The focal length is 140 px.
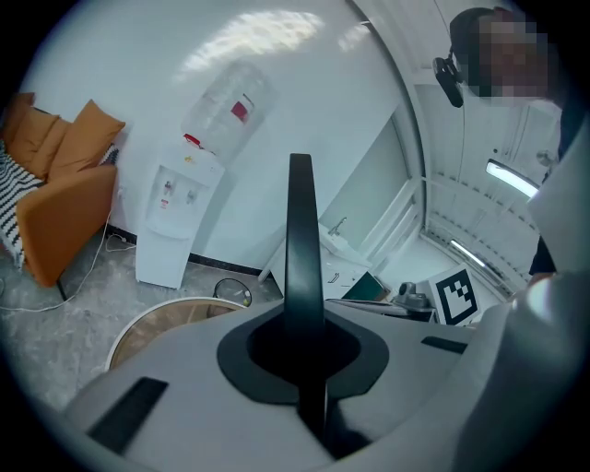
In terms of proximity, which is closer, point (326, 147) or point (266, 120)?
point (266, 120)

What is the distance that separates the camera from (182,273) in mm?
692

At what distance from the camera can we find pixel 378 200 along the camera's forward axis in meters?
2.172

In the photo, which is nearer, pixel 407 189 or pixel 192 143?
pixel 192 143

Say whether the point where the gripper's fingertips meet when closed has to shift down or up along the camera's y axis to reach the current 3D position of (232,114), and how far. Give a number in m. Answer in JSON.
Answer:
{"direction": "up", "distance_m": 0.583}

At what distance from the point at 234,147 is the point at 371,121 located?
4.429 feet

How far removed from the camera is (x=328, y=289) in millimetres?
1329

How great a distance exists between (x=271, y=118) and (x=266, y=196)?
57.3cm

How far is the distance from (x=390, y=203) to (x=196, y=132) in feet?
10.091

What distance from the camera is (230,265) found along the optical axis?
4.029 ft

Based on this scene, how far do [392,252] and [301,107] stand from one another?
445.9 centimetres

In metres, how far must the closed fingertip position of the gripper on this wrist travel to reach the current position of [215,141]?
0.758

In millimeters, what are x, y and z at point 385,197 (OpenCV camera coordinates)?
(1631, -622, 2262)

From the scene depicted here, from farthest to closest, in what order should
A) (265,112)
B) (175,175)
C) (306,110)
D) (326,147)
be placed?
(326,147) > (306,110) > (265,112) > (175,175)

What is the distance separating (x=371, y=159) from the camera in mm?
1583

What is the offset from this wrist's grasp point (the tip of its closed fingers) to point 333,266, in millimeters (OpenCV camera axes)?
(290, 243, 999)

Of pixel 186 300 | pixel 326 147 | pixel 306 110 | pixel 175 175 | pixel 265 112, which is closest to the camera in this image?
pixel 186 300

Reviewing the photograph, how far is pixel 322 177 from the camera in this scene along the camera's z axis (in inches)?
47.67

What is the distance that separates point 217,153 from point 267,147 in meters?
0.382

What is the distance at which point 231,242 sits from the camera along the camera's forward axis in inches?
44.10

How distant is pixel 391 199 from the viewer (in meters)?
2.415

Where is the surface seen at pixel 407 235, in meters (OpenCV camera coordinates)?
(3.477, 0.133, 3.713)

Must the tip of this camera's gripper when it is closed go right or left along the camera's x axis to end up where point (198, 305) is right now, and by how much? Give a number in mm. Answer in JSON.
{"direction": "left", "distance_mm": 369}

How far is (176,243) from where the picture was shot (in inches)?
23.37

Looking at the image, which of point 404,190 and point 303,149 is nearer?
point 303,149

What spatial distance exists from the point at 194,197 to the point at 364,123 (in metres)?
1.566

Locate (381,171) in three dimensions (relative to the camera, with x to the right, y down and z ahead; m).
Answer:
(1.262, -0.911, 1.799)
